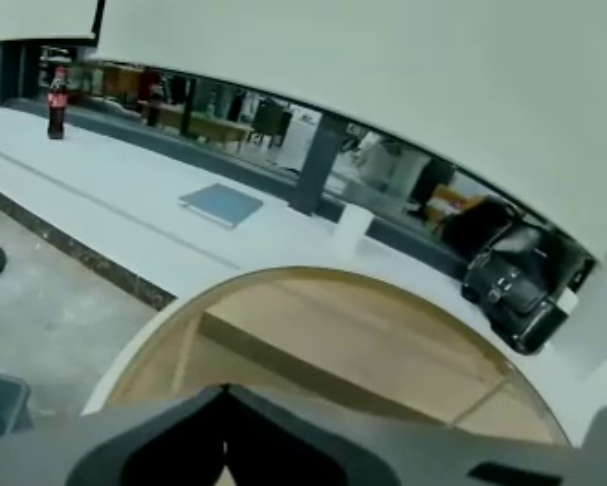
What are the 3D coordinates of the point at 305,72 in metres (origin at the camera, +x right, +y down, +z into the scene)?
(0.022, -0.418, 0.635)

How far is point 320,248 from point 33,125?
127.8 centimetres

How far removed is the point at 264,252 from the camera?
587 millimetres

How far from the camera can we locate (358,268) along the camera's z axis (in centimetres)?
66.7

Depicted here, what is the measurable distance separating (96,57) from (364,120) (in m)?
0.897

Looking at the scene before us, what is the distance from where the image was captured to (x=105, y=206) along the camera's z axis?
647 mm

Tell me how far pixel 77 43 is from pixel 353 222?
3.742 feet

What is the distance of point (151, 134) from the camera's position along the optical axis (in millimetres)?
859

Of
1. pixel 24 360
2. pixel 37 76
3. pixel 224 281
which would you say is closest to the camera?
pixel 224 281

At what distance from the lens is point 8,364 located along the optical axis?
1.236 ft

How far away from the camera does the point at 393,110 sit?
643 mm

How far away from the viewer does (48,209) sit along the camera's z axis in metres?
0.696

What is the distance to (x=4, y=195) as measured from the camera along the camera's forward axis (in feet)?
2.358

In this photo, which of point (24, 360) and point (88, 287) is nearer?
point (24, 360)

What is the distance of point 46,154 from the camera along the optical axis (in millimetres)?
636

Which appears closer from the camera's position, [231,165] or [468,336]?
[468,336]

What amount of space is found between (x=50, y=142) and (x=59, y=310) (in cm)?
60.1

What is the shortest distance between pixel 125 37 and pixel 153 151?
0.402m

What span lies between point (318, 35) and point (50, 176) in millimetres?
901

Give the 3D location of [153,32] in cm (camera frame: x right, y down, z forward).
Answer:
(-40.2, -64.3, 62.4)

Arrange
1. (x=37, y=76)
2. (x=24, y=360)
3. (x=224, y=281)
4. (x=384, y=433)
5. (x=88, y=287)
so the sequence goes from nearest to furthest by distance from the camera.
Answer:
(x=384, y=433) → (x=224, y=281) → (x=24, y=360) → (x=88, y=287) → (x=37, y=76)

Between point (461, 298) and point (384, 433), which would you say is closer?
point (384, 433)

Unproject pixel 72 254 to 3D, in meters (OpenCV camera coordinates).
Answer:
(-0.798, 0.035, 0.747)
